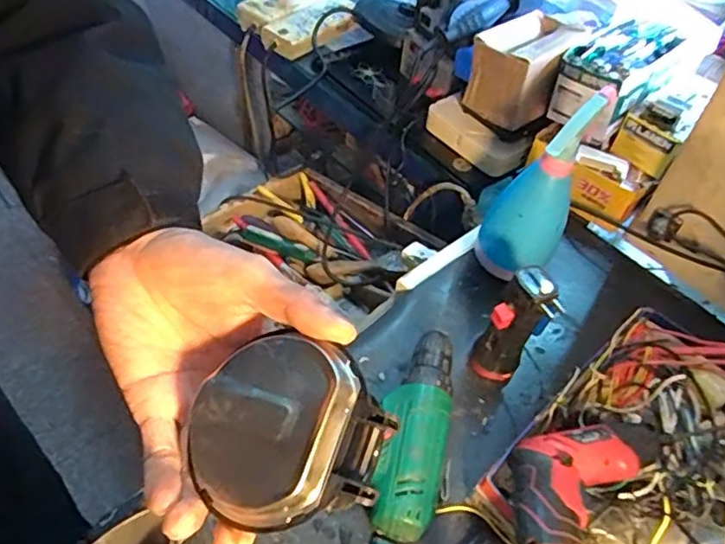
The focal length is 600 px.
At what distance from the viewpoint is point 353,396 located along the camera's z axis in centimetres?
26.3

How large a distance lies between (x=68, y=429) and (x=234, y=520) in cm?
128.1

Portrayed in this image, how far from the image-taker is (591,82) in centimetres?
67.7

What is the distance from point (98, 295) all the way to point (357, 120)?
0.65 metres

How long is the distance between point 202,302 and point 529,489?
27.3 cm

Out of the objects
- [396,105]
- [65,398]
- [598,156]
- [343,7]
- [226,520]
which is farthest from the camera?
[65,398]

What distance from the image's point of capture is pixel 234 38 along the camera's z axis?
1128 millimetres

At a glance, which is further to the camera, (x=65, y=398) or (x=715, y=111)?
(x=65, y=398)

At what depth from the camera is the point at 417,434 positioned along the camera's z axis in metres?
0.49

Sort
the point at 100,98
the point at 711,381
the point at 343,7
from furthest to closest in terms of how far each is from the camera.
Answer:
1. the point at 343,7
2. the point at 711,381
3. the point at 100,98

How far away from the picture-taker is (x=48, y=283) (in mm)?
1581

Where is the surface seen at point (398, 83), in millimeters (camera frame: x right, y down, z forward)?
(53, -280, 899)

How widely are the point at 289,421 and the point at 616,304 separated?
1.811ft

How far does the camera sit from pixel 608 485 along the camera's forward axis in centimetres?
47.6

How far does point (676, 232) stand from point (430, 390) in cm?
36.4

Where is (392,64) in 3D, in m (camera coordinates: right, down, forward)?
(0.046, -0.317, 0.924)

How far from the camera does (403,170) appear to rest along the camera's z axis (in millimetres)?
859

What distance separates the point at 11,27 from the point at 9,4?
0.54 inches

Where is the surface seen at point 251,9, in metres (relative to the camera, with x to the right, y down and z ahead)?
(-0.180, -0.426, 0.979)

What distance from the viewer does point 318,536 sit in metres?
0.48

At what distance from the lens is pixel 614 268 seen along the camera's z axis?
711 mm

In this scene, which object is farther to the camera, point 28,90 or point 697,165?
point 697,165

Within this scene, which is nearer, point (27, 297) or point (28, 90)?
point (28, 90)
